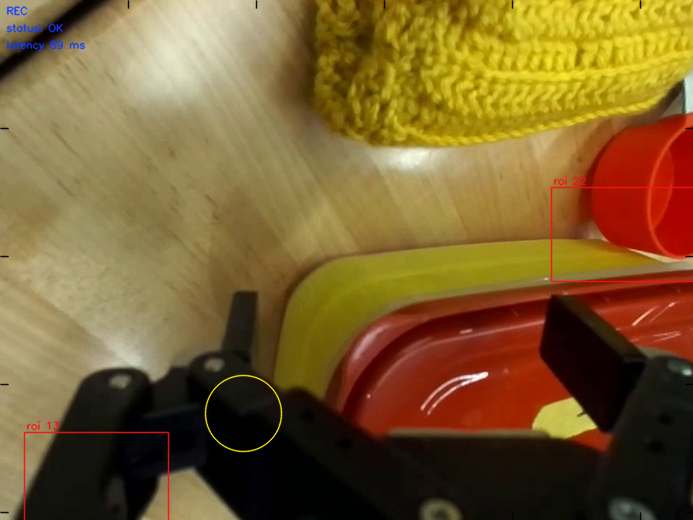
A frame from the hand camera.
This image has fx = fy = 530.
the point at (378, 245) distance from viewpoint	25.6 cm
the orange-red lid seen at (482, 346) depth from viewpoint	18.0 cm
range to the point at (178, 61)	17.3 cm
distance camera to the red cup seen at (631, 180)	28.1 cm
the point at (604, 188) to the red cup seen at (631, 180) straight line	1.6 cm
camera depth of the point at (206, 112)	18.4 cm
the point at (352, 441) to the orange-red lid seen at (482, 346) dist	10.4 cm
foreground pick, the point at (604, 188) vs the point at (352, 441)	The point at (352, 441)
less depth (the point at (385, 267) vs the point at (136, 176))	The point at (136, 176)
